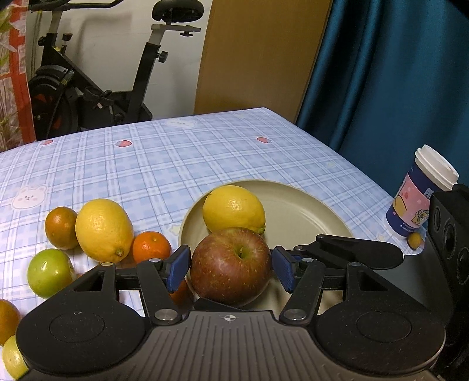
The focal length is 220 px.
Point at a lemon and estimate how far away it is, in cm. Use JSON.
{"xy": [234, 208], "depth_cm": 18.7}
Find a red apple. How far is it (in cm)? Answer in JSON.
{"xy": [231, 265], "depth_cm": 12.7}
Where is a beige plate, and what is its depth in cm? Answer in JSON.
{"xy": [304, 211], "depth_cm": 26.3}
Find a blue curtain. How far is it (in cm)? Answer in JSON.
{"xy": [395, 73], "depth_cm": 31.3}
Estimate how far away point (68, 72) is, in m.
0.665
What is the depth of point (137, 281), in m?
0.089
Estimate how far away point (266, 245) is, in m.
0.146
